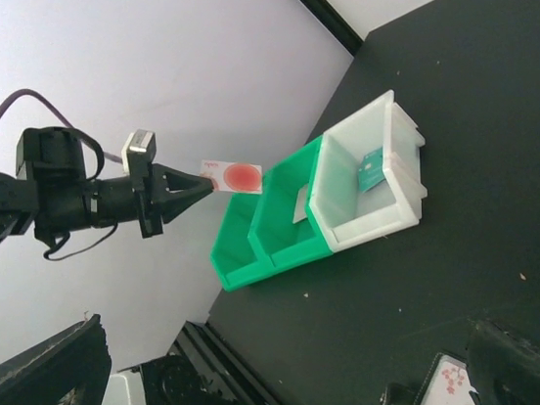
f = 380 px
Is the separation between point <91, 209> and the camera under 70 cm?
Yes
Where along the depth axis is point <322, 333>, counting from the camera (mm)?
459
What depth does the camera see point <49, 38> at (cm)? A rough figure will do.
64
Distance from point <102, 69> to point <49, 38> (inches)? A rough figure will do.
4
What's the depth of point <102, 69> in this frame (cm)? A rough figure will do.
67
